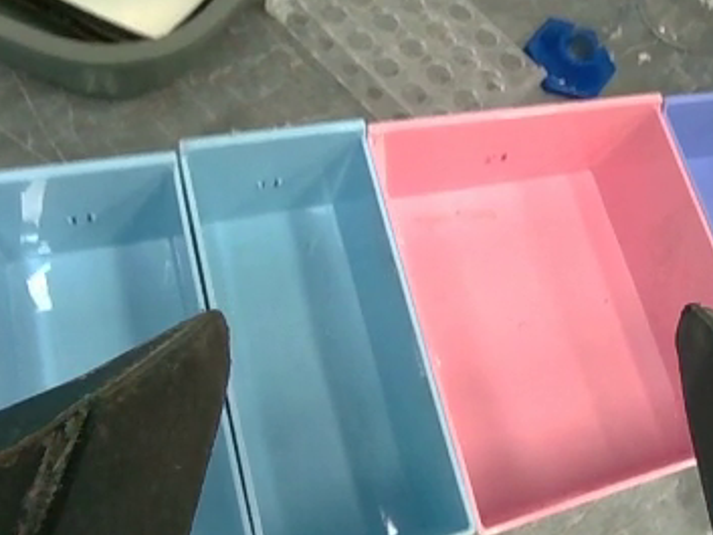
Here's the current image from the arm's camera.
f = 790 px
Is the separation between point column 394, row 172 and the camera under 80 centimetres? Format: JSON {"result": true}
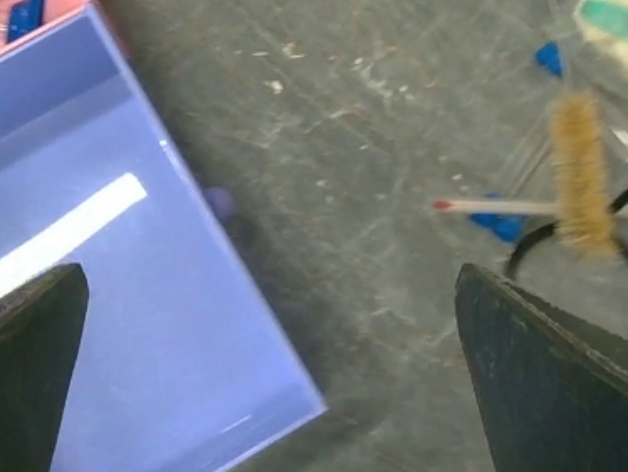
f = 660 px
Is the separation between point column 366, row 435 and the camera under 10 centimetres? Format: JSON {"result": false}
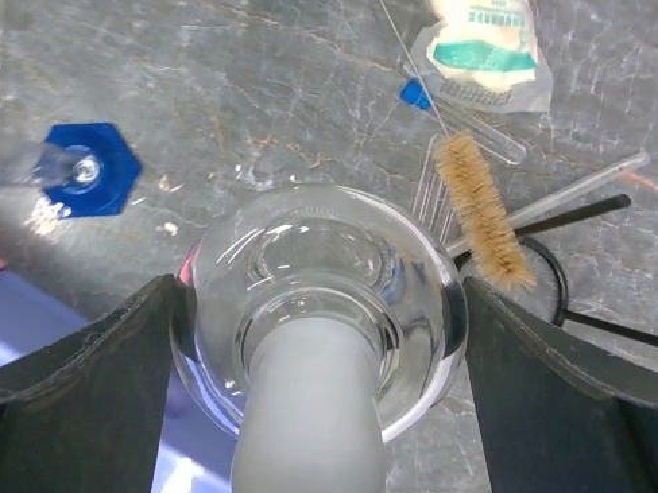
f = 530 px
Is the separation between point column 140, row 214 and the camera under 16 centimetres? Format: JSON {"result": false}
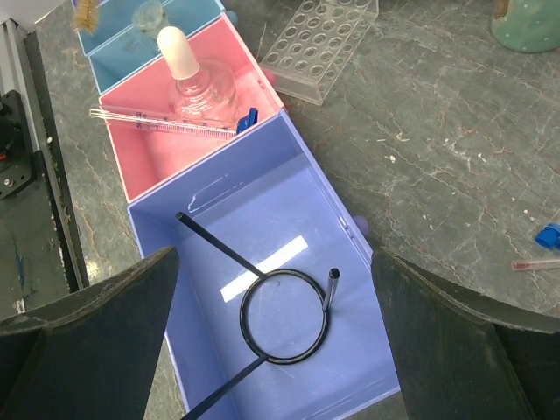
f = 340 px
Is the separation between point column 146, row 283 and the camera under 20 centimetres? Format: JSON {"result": true}
